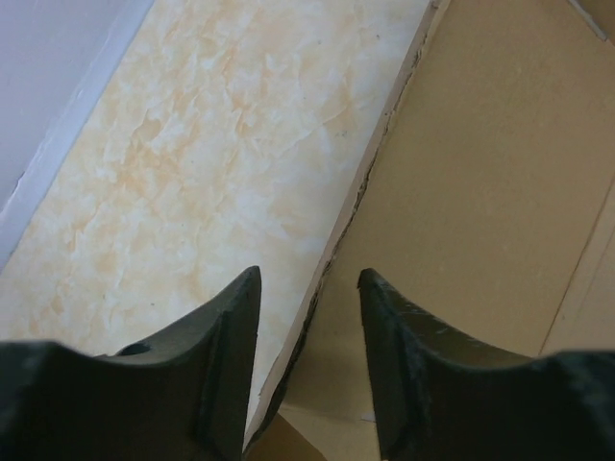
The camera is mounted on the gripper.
In three-dimensional space, how far apart are point (257, 141) and point (434, 201)?
7.5 inches
Not the pixel distance, the real one: how far is point (53, 152) from point (317, 216)?
12.4 inches
closer to camera: point (53, 356) or point (317, 216)?
Point (53, 356)
Point (434, 201) is how far from the camera?
7.6 inches
Estimate the distance from the camera to point (57, 210).
15.6 inches
From where the camera sits, does point (257, 141) lie nearer than point (53, 152)? (Y/N)
Y
I want to know how far point (189, 110) is from the camera.
14.2 inches
